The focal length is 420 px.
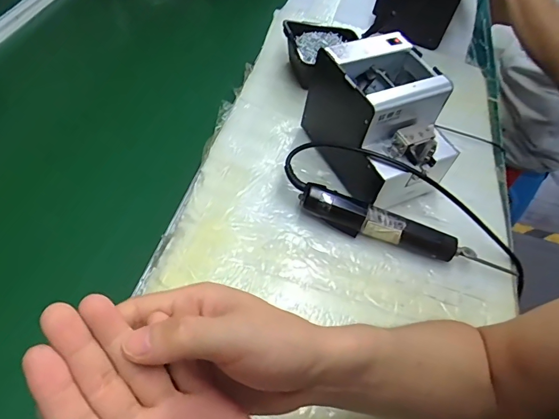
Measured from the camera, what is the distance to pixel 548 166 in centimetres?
102.0

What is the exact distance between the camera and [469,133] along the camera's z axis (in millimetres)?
679

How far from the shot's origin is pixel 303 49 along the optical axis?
0.671 m

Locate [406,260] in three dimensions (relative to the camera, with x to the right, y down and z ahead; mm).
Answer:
(160, 64, 532)

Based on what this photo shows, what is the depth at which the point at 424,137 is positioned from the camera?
0.521m

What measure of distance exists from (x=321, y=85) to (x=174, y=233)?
0.272 meters

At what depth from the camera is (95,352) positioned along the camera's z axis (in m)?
0.212

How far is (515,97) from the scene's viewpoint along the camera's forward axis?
944 millimetres

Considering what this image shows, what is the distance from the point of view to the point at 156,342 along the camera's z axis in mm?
208

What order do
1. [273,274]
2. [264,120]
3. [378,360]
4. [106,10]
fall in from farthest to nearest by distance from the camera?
1. [106,10]
2. [264,120]
3. [273,274]
4. [378,360]

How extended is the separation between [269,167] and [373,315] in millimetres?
244

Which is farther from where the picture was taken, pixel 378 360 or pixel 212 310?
pixel 378 360

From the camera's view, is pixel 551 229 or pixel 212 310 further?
pixel 551 229

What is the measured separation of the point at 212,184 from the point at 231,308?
34.2 cm

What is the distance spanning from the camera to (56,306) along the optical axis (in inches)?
8.12

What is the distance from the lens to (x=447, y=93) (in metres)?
0.524

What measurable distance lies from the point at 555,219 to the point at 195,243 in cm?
165.7

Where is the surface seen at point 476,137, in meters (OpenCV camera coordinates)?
(0.317, -0.115, 0.679)

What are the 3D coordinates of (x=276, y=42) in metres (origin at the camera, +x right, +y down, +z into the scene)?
(-0.005, -0.298, 0.750)

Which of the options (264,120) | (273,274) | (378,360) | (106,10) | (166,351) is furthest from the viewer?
(106,10)

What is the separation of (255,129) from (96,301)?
0.451 meters

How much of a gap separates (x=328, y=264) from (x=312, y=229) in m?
0.052

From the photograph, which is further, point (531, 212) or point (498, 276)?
point (531, 212)
